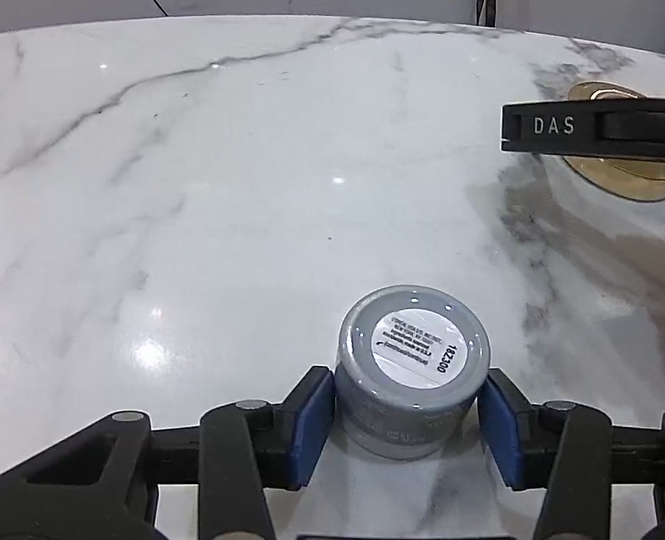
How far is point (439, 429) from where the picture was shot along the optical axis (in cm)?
13.8

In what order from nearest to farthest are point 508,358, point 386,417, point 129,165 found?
point 386,417 → point 508,358 → point 129,165

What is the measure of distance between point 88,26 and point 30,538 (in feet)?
1.218

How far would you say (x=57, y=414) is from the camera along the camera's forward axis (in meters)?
0.160

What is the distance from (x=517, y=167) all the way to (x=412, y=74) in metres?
0.096

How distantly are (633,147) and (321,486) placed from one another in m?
0.141

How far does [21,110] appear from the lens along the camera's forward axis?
10.63 inches

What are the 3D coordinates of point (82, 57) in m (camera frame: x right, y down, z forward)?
(-0.160, -0.129, 0.310)

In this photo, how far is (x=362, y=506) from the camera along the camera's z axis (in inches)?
5.89

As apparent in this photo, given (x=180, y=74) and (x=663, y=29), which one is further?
(x=663, y=29)

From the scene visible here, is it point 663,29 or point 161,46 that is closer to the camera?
point 161,46

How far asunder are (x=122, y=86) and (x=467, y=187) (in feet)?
0.638

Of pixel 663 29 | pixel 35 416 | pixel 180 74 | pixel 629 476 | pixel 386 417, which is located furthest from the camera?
pixel 663 29

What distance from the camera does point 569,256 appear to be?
0.727ft

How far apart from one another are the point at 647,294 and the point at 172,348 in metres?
0.187

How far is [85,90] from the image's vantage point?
0.935 ft

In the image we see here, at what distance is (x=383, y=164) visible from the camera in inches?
10.01

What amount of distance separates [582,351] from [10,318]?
0.688ft

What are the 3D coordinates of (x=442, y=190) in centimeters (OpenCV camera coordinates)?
(4.9, -3.5, 24.5)

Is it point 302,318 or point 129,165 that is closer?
point 302,318

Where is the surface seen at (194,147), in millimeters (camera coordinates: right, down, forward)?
(-65, -56, 254)

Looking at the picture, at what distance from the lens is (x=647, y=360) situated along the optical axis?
187mm

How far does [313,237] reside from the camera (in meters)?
0.220
